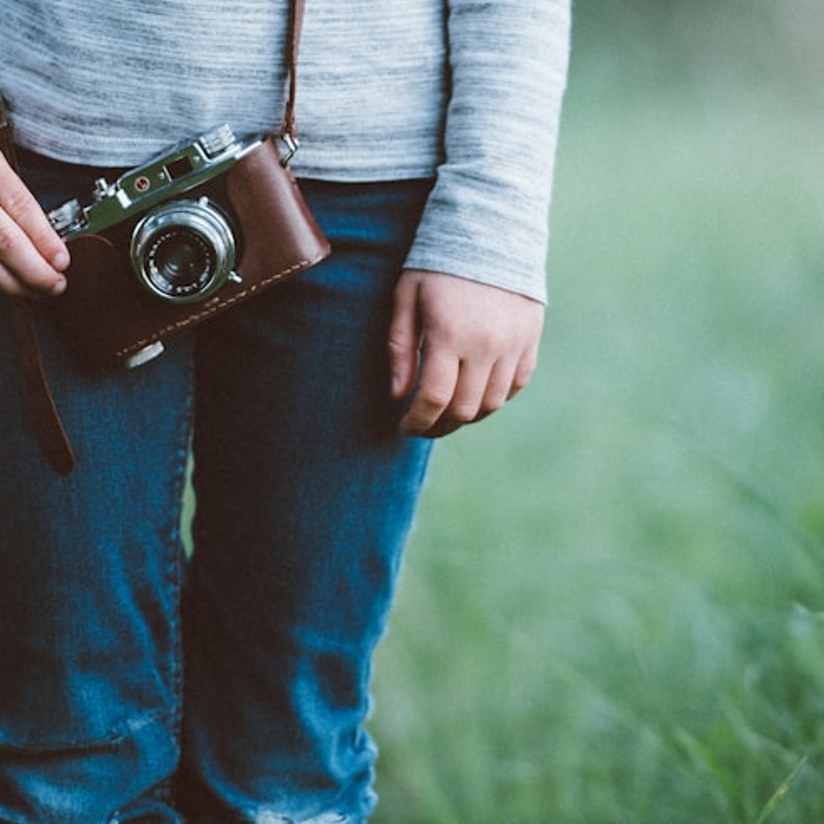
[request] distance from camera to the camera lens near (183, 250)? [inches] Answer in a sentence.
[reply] The range from the camera to the camera lens near (183, 250) is 30.7 inches.
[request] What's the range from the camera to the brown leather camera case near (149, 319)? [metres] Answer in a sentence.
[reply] The camera sees the brown leather camera case near (149, 319) at a depth of 0.786 metres.
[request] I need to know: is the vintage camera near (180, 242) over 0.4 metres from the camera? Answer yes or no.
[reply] Yes.
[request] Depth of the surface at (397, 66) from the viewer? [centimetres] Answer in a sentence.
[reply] The distance from the camera to the surface at (397, 66) is 82.6 centimetres.
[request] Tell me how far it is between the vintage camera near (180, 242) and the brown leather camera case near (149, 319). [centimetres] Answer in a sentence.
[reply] Taking depth into account, the vintage camera near (180, 242) and the brown leather camera case near (149, 319) are 4.1 centimetres apart.
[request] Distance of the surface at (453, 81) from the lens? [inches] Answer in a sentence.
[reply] Along the camera's viewing axis, the surface at (453, 81) is 32.8 inches out.
